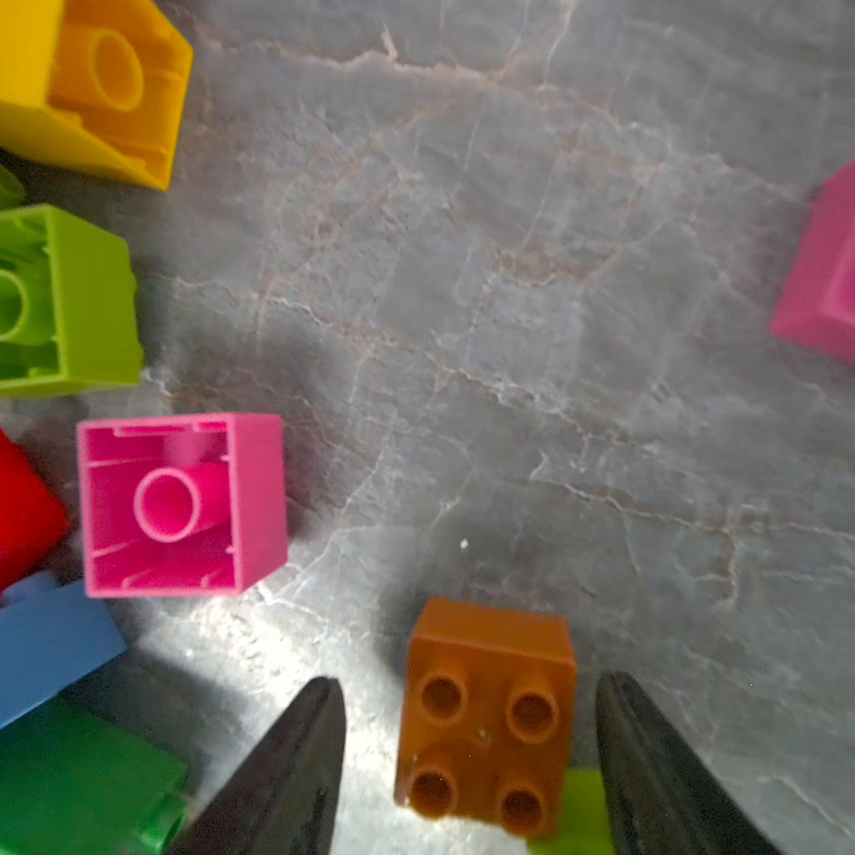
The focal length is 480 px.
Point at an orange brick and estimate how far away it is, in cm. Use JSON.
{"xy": [489, 663], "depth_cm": 8.7}
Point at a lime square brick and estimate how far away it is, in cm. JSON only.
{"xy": [23, 280], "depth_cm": 9.5}
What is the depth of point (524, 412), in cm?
10.7
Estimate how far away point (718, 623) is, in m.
0.10
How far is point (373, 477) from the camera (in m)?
0.11
